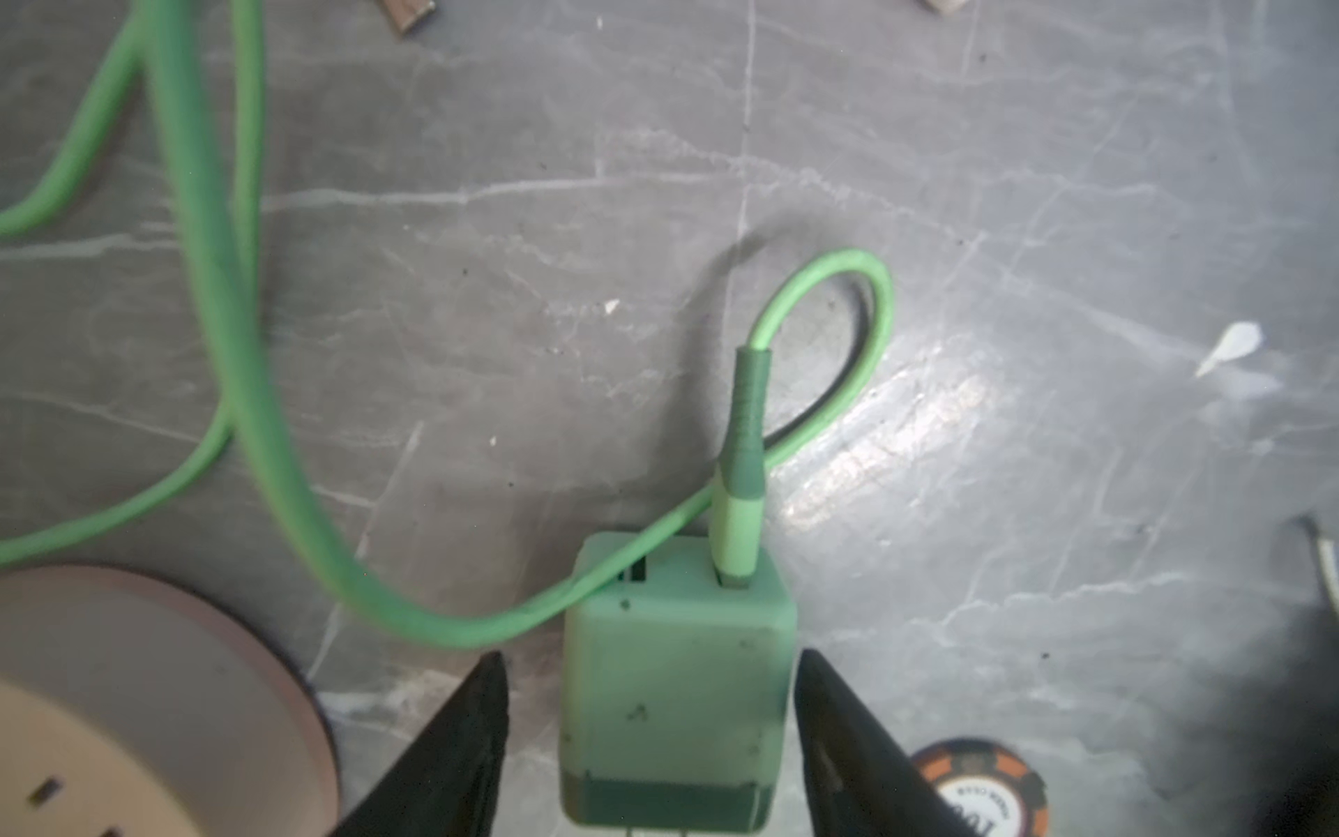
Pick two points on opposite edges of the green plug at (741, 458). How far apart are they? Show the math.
True size ≈ 3.9 cm
Edge pixels: (730, 586), (751, 348)
Size in pixels = √((751 − 730)² + (586 − 348)²) = 239 px
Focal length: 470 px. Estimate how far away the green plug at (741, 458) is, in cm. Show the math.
Distance from the camera = focal length × true size ÷ size in pixels = 470 × 3.9 ÷ 239 = 7.7 cm
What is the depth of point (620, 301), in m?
0.094
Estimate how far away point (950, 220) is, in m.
0.091
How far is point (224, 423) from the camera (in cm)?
9.7
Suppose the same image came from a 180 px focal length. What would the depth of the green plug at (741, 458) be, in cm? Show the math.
Distance from the camera = focal length × true size ÷ size in pixels = 180 × 3.9 ÷ 239 = 2.9 cm
